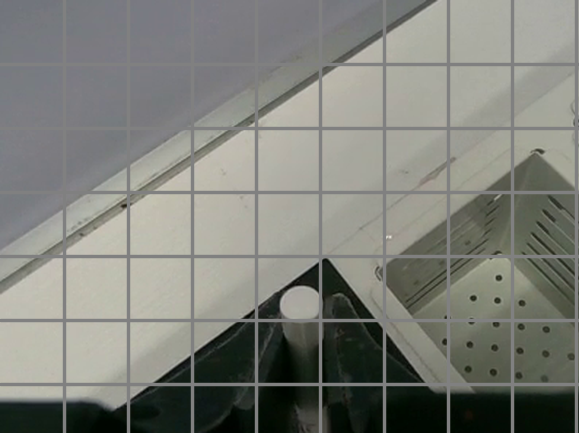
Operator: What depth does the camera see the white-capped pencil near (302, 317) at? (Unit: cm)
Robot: 11.0
